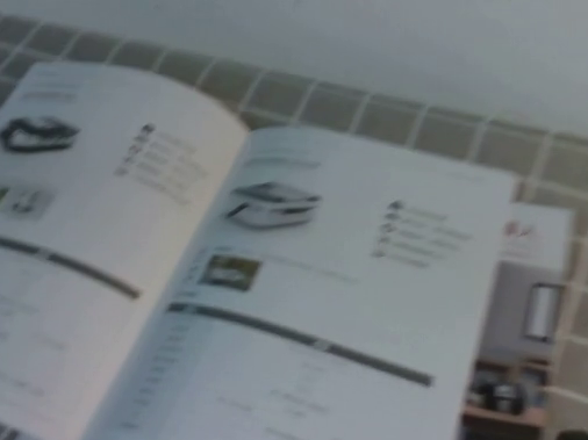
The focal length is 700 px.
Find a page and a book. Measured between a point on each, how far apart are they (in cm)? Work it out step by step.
Page: at (300, 368), depth ≈ 41.5 cm
Book: at (228, 314), depth ≈ 44.1 cm
Offset in the image plane ≈ 5.6 cm
Depth offset = 44.1 − 41.5 = 2.6 cm
Distance = √(offset in the image plane² + depth offset²) = √(5.6² + 2.6²) = 6.2 cm
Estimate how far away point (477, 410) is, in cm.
40.5
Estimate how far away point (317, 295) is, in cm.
44.3
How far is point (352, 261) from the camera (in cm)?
45.7
